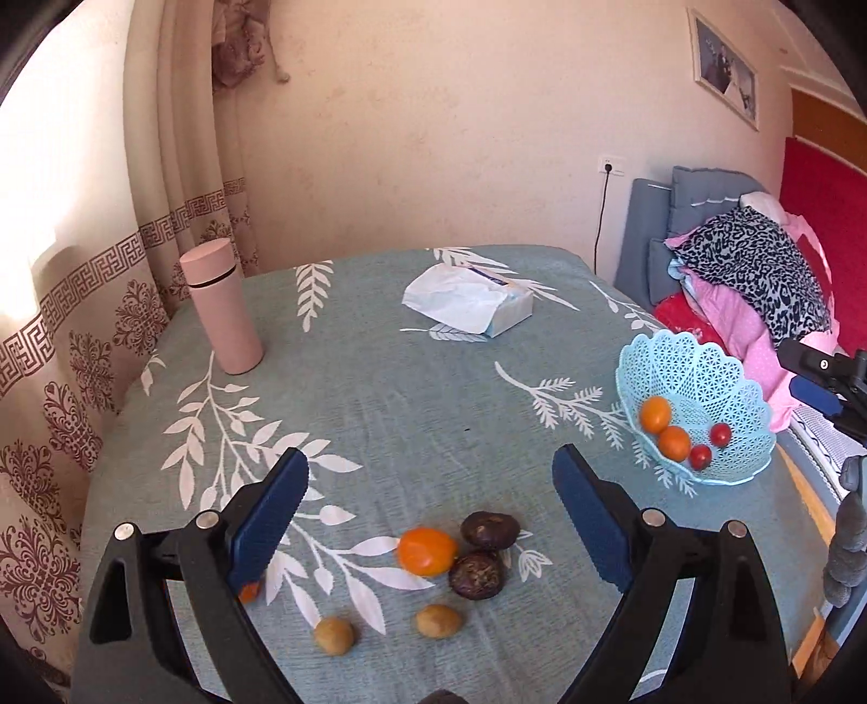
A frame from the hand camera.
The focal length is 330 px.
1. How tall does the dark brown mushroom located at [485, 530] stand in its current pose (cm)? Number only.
3.1
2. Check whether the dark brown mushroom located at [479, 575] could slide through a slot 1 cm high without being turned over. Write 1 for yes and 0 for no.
0
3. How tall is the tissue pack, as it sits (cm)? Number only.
6.2
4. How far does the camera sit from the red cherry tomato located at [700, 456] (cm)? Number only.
24.0
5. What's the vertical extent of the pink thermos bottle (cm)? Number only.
15.3
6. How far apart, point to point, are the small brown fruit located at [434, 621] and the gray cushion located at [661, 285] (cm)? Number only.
167.4
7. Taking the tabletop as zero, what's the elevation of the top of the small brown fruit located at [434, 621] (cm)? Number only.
2.3
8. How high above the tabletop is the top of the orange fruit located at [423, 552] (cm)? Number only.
3.0
